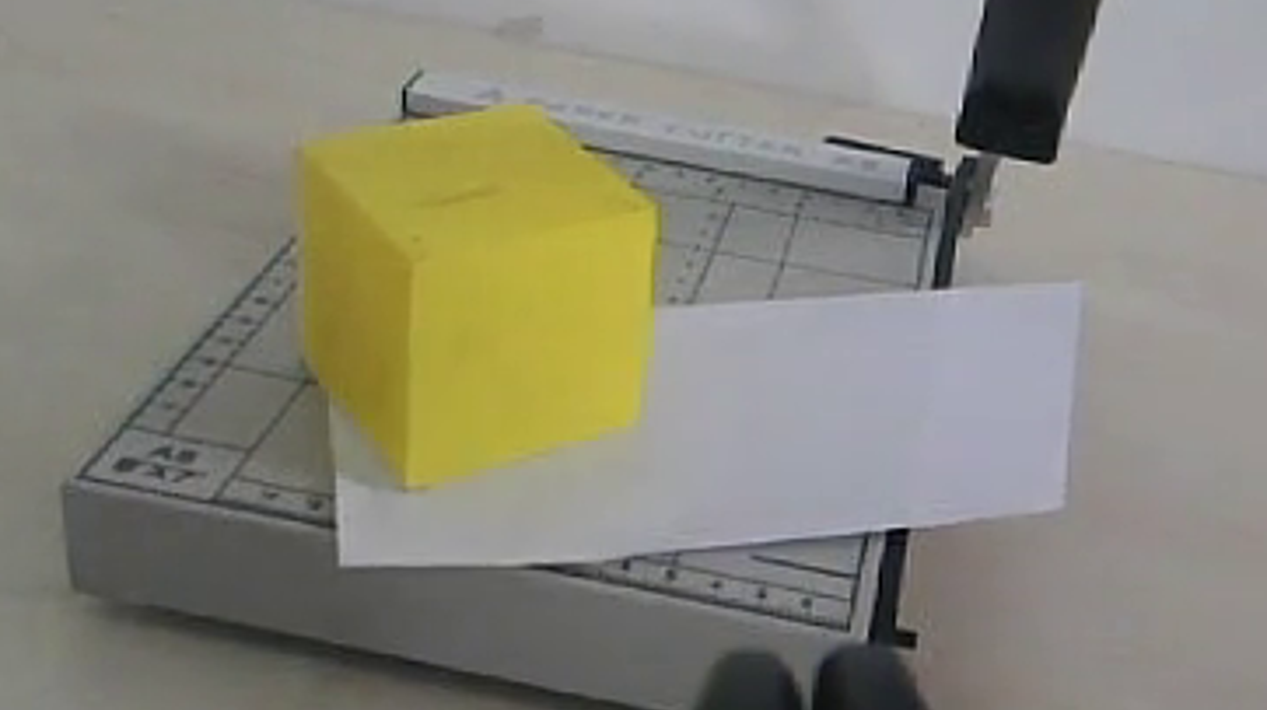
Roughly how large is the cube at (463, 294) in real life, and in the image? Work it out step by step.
Real span: about 8.6 cm
Opposite edges: (302, 320), (651, 266)
Span in pixels = sqrt((651 - 302)^2 + (320 - 266)^2) = 353 px
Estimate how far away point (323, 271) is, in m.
0.394
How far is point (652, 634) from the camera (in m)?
0.368
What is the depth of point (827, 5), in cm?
67.7
